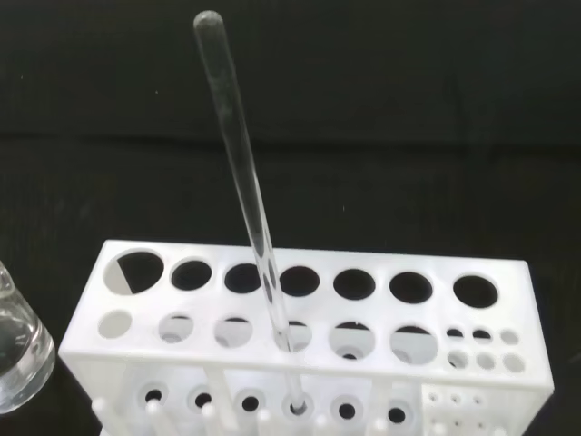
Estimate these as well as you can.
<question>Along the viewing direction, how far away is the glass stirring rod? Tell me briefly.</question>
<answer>About 14.3 cm from the camera.</answer>
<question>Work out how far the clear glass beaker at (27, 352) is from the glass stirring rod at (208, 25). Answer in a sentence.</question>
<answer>My estimate is 26.0 cm.</answer>
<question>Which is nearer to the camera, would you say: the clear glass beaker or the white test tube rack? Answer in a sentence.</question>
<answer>The white test tube rack sits closer.</answer>
